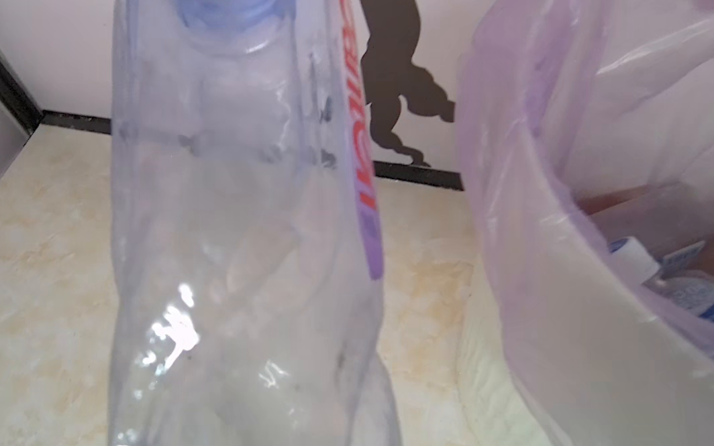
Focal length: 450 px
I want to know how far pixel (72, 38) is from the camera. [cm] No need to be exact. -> About 57 cm from the camera.
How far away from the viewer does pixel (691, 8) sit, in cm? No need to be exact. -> Depth: 29 cm.
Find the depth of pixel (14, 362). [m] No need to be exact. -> Around 0.45 m.
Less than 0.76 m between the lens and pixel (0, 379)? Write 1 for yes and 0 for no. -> 1
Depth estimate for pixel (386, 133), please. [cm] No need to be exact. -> Roughly 58 cm.
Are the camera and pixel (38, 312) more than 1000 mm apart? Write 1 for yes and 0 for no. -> 0
